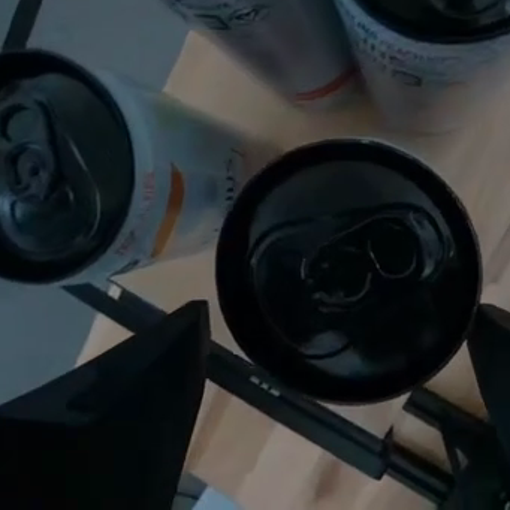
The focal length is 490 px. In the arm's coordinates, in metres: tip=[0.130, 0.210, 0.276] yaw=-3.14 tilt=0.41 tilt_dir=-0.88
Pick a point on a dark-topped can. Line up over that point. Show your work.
Dark-topped can: pixel (347, 271)
Spot straight below the gripper: (352, 330)
Offset right in the image ≈ 0.000 m
Offset up in the image ≈ 0.014 m
Image right, in the arm's axes = (cos(yaw), sin(yaw)) = (cos(-3.14), sin(-3.14)) = (-1.000, -0.002)
Image up, in the arm's axes = (-sin(yaw), cos(yaw)) = (0.002, -1.000)
Move = offset right * image right + offset up * image up = 0.000 * (-1.000, -0.002) + 0.014 * (0.002, -1.000) = (0.000, -0.014) m
Goal = tip + move = (0.130, 0.210) + (0.000, -0.014) = (0.130, 0.196) m
Distance to move = sqrt(0.000^2 + (-0.014)^2) = 0.014 m
Already lined up (within 0.02 m)? 0.014 < 0.02, so yes
